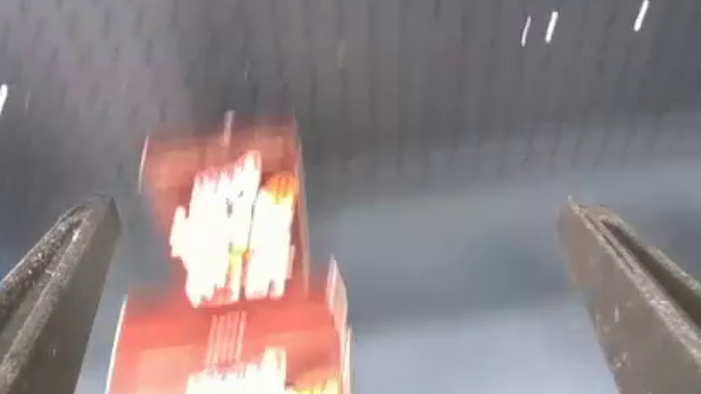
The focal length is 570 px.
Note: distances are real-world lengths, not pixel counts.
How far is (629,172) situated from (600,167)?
28 mm

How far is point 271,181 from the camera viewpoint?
0.324 metres

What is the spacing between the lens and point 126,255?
45.9 centimetres

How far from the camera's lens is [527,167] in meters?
0.559

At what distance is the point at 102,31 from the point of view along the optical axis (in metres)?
0.450

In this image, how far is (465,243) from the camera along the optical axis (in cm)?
48.1

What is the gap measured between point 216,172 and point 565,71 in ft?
1.170

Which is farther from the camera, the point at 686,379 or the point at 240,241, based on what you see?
the point at 240,241

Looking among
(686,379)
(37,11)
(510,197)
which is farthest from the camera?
(510,197)

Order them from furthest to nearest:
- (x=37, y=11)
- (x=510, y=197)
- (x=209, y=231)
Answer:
1. (x=510, y=197)
2. (x=37, y=11)
3. (x=209, y=231)

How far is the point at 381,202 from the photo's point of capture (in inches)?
20.59

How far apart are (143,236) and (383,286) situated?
0.208 m

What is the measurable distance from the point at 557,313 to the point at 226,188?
0.259 meters

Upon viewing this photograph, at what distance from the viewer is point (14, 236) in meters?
0.472

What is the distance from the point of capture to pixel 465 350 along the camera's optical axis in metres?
0.390

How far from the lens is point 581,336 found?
1.319 ft

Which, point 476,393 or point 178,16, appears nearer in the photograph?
point 476,393

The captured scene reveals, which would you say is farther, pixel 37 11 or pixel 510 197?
pixel 510 197

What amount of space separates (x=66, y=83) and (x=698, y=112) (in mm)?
584

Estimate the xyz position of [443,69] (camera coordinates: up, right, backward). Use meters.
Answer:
(0.109, 0.078, -0.509)

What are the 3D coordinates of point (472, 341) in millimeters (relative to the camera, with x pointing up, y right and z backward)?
(-102, 85, -397)

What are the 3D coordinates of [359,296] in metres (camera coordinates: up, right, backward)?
(-0.077, 0.006, -0.430)

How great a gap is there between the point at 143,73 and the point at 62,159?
0.110 m
